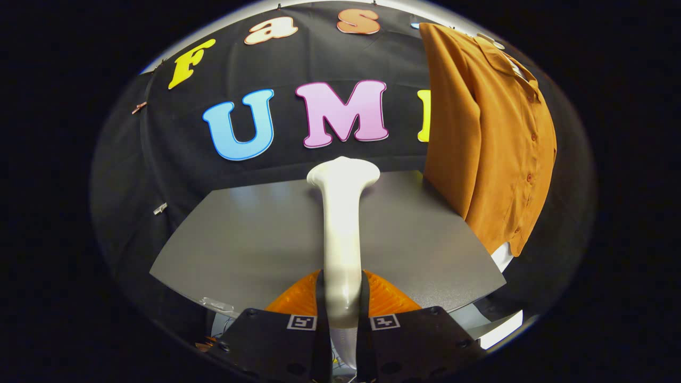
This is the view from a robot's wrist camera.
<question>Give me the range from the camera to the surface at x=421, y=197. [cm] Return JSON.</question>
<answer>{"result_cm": 28.4}</answer>
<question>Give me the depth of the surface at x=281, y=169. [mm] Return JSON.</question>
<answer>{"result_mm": 688}</answer>
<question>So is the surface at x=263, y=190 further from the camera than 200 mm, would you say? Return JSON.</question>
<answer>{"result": true}</answer>
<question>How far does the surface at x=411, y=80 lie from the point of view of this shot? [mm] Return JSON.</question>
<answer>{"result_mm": 550}</answer>
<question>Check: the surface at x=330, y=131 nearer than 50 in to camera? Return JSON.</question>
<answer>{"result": true}</answer>
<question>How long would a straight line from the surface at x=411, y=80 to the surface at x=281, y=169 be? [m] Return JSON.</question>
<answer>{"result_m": 0.734}</answer>
